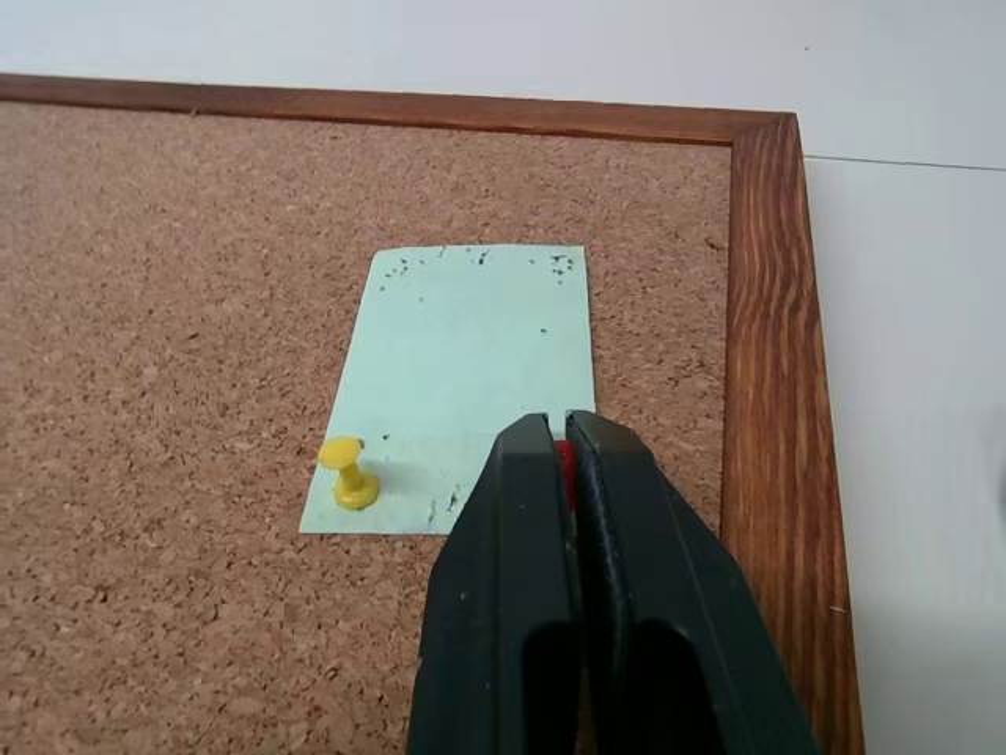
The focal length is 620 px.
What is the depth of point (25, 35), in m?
0.317
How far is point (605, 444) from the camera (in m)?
0.086
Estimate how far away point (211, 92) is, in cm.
22.3
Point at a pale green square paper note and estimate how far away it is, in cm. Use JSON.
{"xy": [469, 334], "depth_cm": 13.3}
